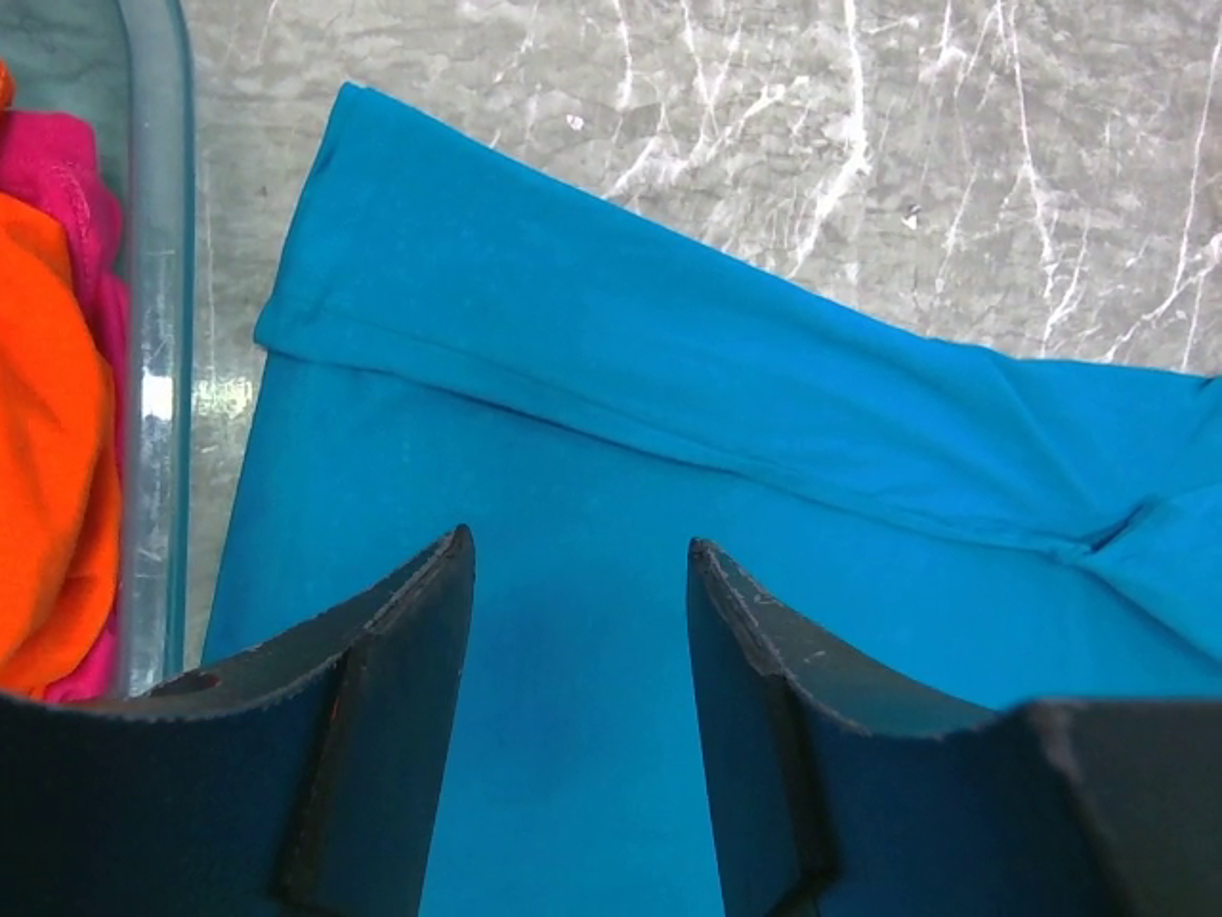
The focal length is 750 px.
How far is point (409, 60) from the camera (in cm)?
29.2
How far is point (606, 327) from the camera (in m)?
0.309
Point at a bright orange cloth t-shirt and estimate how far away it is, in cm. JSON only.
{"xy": [62, 507], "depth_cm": 18.8}
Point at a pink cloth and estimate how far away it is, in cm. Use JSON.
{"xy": [48, 151], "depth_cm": 22.6}
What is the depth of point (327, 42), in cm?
28.1
